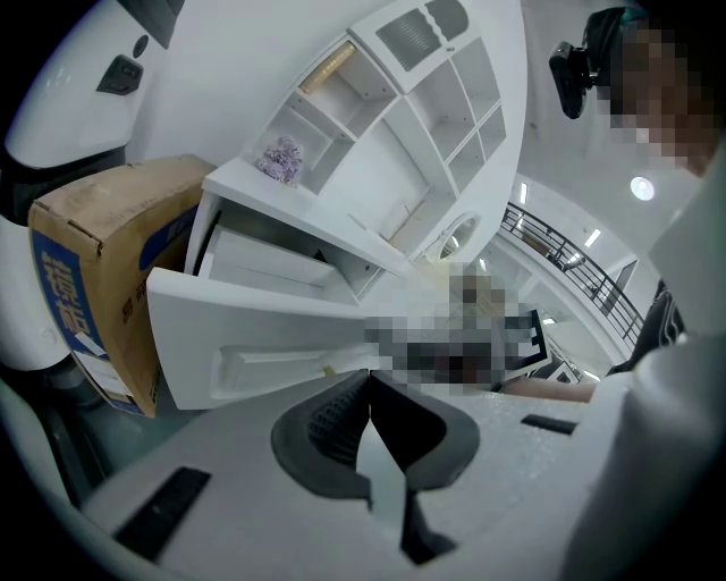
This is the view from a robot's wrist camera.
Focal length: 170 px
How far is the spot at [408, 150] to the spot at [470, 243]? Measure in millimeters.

Around 1586 millimeters.

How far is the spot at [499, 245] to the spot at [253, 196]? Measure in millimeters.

Around 5013 millimeters.

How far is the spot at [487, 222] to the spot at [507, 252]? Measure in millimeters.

Around 2470 millimeters.

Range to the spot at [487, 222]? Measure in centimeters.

189.4 centimeters.

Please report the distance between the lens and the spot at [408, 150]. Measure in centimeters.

That's 77.8 centimeters.

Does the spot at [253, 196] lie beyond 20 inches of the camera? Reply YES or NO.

NO

